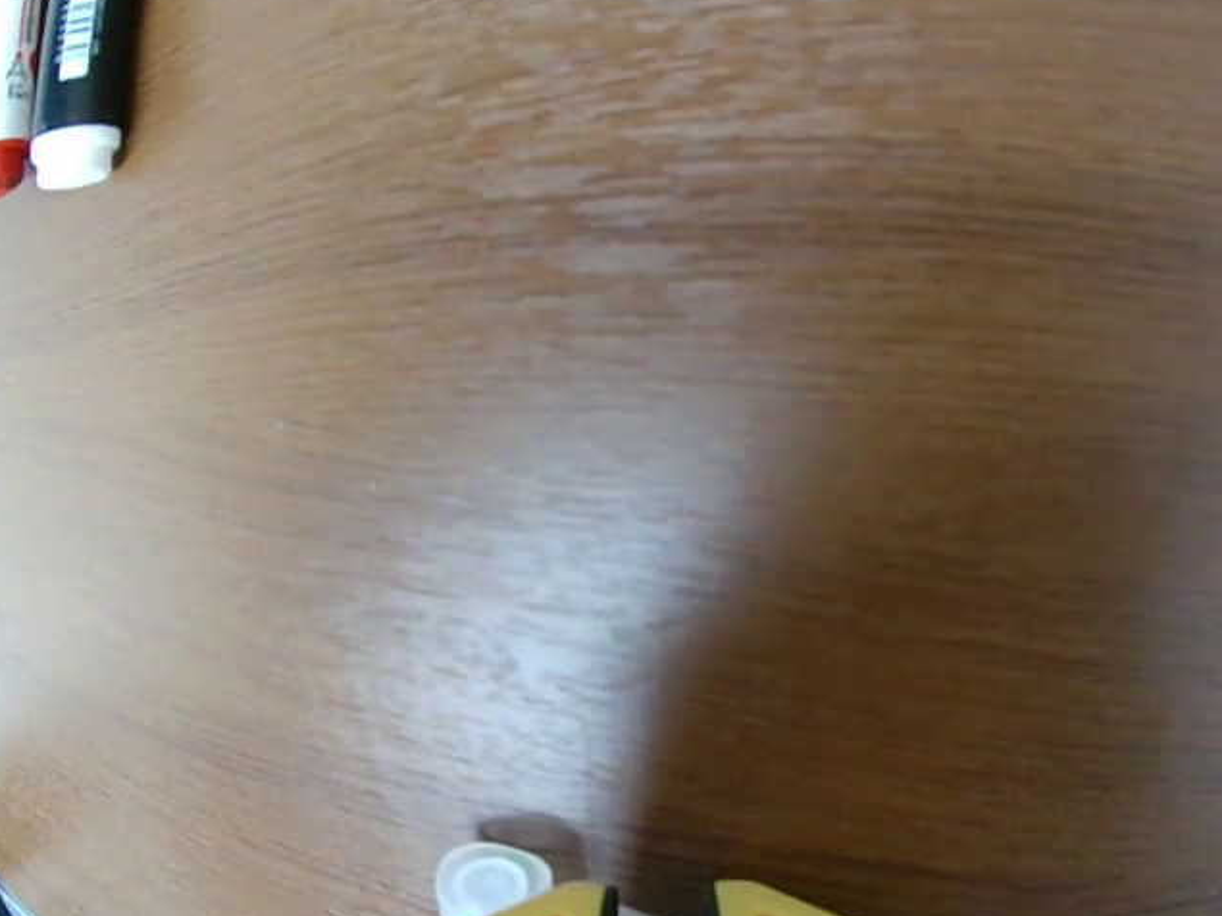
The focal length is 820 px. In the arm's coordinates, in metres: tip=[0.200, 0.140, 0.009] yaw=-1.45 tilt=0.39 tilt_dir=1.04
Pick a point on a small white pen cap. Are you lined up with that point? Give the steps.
Small white pen cap: pixel (491, 884)
Where the gripper would land: (702, 887)
Error right in the picture ≈ -0.028 m
Error up in the picture ≈ -0.005 m
Picture right, in the arm's axes = (cos(yaw), sin(yaw)) = (cos(-1.45), sin(-1.45)) = (0.121, -0.993)
Picture up, in the arm's axes = (-sin(yaw), cos(yaw)) = (0.993, 0.121)
Move = error right × picture right + error up × picture up = -0.028 × (0.121, -0.993) + (-0.005) × (0.993, 0.121) = (-0.008, 0.027) m
New position = tip + move = (0.200, 0.140) + (-0.008, 0.027) = (0.192, 0.167) m
Length of the move = √((-0.008)² + 0.027²) = 0.028 m
Lined up (within 0.02 m)? 0.028 ≥ 0.02, so no
